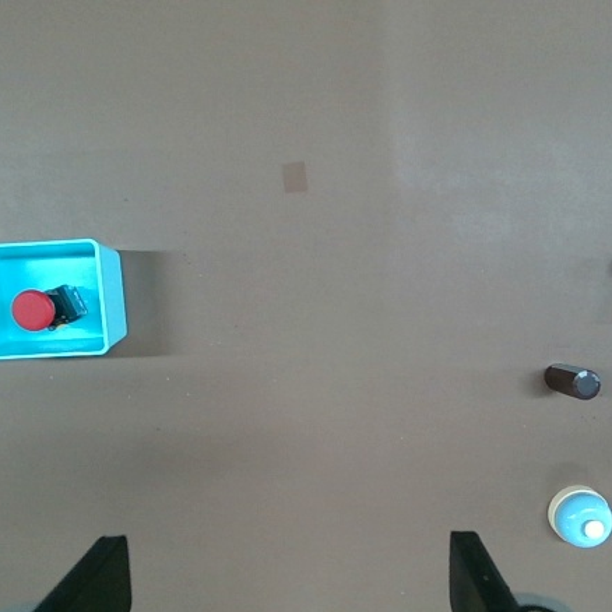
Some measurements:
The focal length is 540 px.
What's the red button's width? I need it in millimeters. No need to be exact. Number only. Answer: 39
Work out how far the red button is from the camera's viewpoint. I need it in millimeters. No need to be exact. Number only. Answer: 498
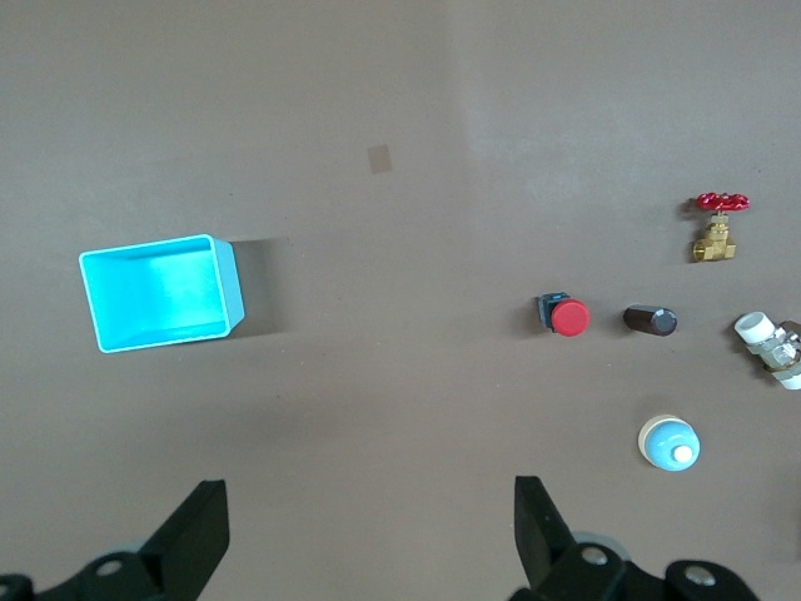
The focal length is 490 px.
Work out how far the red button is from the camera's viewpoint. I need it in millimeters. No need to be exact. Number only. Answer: 497
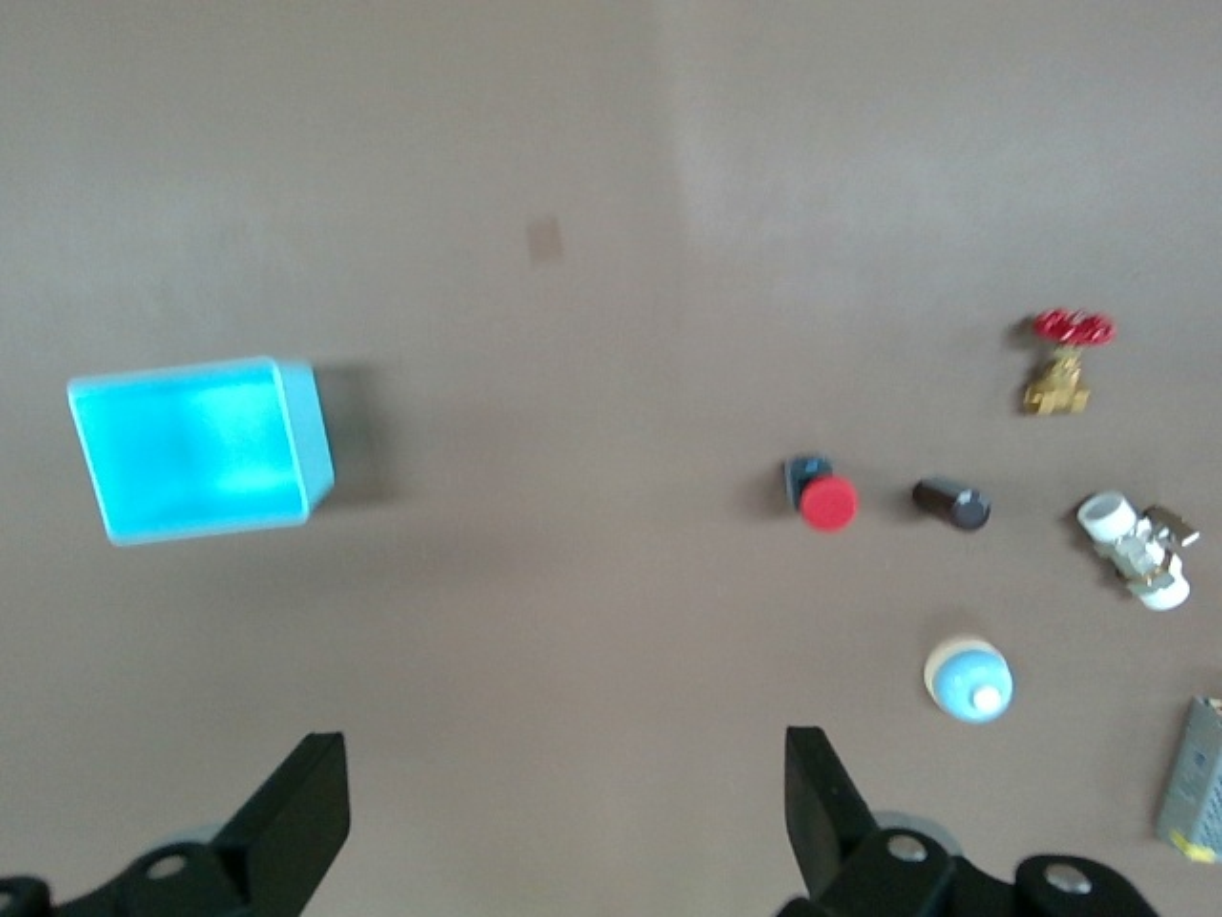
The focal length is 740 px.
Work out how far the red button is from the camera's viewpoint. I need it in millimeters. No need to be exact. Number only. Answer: 499
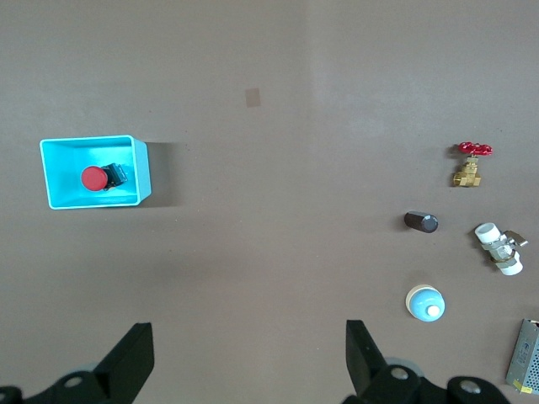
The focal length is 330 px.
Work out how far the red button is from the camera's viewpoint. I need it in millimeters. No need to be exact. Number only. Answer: 494
